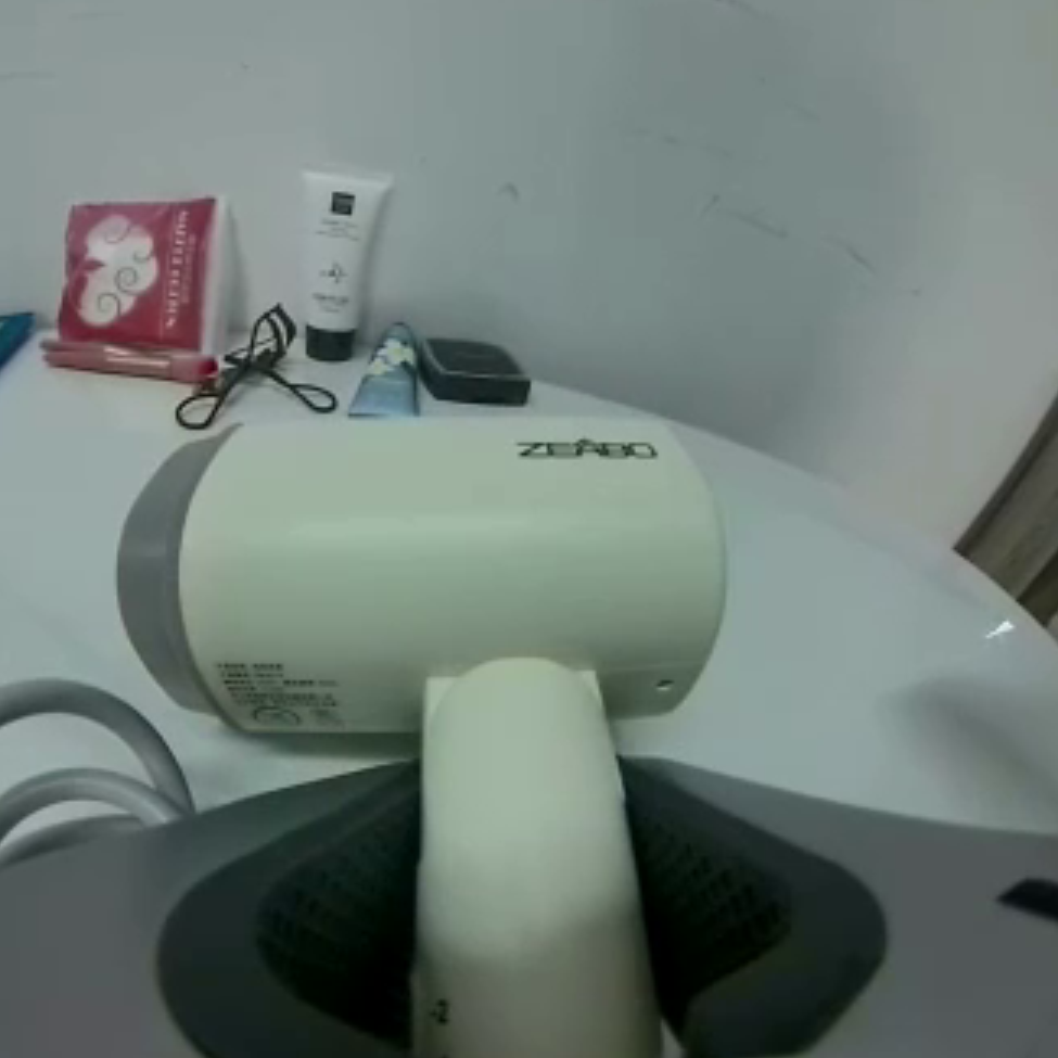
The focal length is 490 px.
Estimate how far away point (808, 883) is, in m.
0.044
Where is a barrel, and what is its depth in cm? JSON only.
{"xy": [441, 584], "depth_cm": 9.1}
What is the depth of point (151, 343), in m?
0.257
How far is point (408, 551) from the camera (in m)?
0.091
